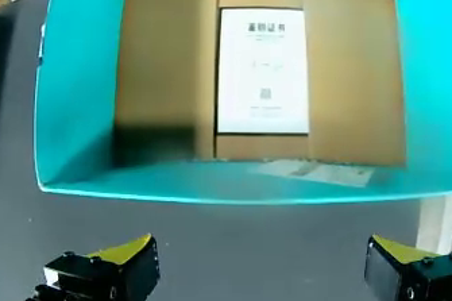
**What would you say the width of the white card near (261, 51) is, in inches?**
About 4.3 inches

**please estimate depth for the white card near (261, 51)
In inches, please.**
About 13.6 inches

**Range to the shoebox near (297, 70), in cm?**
About 34.5 centimeters

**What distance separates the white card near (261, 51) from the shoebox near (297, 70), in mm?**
About 51 millimeters

